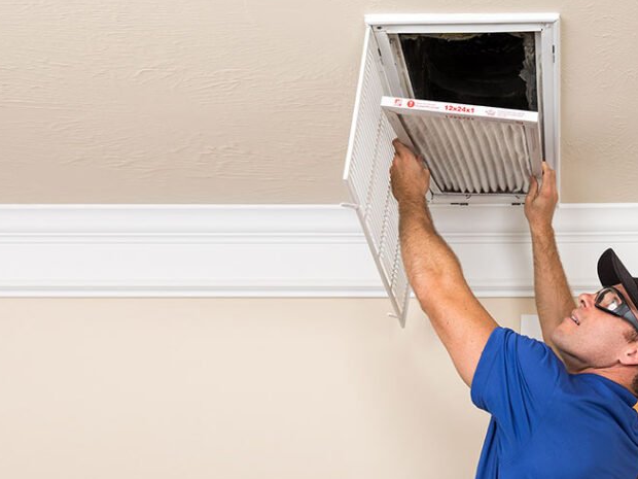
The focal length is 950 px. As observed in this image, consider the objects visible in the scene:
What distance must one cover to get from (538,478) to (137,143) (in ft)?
3.58

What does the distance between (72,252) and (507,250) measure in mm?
1117

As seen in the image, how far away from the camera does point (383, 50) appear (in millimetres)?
1712

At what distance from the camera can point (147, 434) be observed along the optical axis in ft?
7.69

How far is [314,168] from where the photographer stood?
7.17ft

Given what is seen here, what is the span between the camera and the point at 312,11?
1.61 m

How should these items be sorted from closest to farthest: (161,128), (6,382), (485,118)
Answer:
(485,118) → (161,128) → (6,382)

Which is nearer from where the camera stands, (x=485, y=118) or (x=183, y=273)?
(x=485, y=118)

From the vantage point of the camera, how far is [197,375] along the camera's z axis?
238cm

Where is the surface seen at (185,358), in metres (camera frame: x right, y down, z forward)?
(-0.34, 0.30, 2.40)

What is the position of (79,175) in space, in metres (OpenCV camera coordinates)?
(-0.57, -0.15, 2.26)

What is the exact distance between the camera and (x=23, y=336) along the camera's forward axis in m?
2.45

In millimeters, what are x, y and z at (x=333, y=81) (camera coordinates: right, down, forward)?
(29, -301, 1822)

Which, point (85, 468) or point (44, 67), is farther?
point (85, 468)

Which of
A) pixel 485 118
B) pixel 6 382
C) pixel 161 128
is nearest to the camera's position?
pixel 485 118

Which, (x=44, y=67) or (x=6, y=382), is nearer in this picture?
(x=44, y=67)

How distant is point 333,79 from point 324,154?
1.05 feet

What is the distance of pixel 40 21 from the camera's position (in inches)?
65.3

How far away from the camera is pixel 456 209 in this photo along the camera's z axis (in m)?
2.39

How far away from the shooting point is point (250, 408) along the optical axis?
2.34m

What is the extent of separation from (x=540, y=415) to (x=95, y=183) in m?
1.22

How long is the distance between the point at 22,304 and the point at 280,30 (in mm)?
1204

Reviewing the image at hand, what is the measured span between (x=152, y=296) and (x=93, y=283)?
0.52 ft
